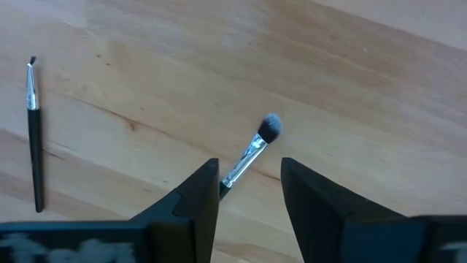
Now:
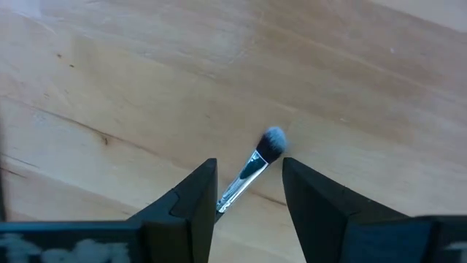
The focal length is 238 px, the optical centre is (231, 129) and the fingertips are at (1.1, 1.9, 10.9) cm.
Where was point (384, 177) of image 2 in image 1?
[364, 157]
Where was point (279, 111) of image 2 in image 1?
[276, 101]
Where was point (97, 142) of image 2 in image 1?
[125, 127]
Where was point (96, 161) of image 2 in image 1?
[123, 144]
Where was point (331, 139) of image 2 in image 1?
[320, 124]
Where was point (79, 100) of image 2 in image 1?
[111, 92]
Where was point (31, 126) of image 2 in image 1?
[71, 114]
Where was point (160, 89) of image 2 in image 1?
[178, 83]
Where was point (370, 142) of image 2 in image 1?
[352, 126]
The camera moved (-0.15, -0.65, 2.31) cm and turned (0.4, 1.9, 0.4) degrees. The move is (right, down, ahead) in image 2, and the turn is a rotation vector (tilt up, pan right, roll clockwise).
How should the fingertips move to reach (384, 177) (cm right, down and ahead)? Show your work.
Same point in image 1: (364, 157)
Lens distortion: small
Without the rotation = (364, 157) rotated by (-0.4, -1.9, -0.4) degrees = (354, 157)
Disparity in x = 354 - 384 = -30 px
Pixels from centre = 354 - 231 = 123 px
Depth = (focal length * move right - pixels from centre * move ahead) / disparity = (238 * (-0.15) - 123 * 2.31) / (-30) = (-35.7 - 284.13) / (-30) = -319.83 / (-30) = 10.7 cm
Right of the camera = (x - centre x) * depth / focal length = (384 - 231) * 10.7 / 238 = 6.9 cm
Down from the camera = (y - centre y) * depth / focal length = (177 - 129) * 10.7 / 238 = 2.2 cm
From the fingertips = (right, down, depth) - fingertips = (6.9, 2.2, 10.7) - (1.1, 1.9, 10.9) = (5.8, 0.3, -0.2) cm
Is that point where the fingertips would close? no
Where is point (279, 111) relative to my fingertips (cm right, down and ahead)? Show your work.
Same point in image 1: (276, 101)
Lens distortion: small, but the parallax is too slight for a reliable depth
Depth by eye ~ 10.2 cm
Right of the camera = (x - centre x) * depth / focal length = (279 - 231) * 10.2 / 238 = 2.1 cm
Down from the camera = (y - centre y) * depth / focal length = (111 - 129) * 10.2 / 238 = -0.8 cm
From the fingertips = (right, down, depth) - fingertips = (2.1, -0.8, 10.2) - (1.1, 1.9, 10.9) = (1.0, -2.7, -0.7) cm
Is that point where the fingertips would close? no
